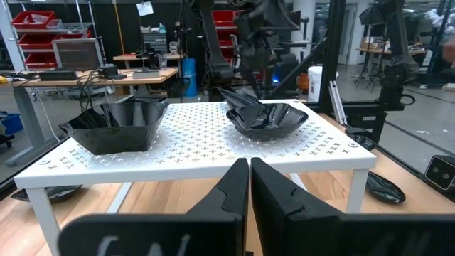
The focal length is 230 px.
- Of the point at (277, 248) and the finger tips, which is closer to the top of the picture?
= the finger tips
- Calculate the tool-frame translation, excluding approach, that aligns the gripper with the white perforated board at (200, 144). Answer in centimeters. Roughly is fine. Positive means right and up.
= -4, -4
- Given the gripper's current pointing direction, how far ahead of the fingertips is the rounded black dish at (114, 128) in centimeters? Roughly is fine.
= 9
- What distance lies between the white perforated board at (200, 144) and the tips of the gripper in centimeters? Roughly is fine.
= 14
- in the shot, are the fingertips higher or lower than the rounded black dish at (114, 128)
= lower
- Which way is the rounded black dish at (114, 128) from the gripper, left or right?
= left
